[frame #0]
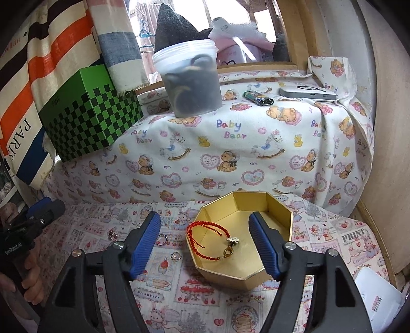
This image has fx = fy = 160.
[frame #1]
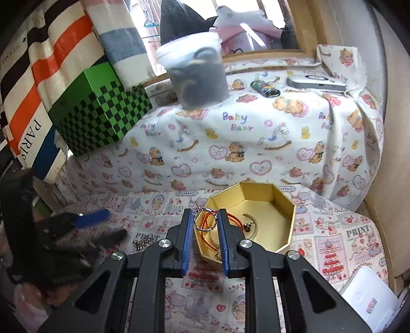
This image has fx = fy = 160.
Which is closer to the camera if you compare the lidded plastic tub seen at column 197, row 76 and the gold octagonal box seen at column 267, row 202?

the lidded plastic tub

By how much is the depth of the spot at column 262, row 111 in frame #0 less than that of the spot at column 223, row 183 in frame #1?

0.097m

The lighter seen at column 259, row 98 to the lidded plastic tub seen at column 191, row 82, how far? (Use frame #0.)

0.094m

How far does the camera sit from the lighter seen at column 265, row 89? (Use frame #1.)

0.183m

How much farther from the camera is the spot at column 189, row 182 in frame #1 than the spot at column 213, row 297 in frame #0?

0.152m

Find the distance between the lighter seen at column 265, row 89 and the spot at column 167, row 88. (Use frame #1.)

0.196m

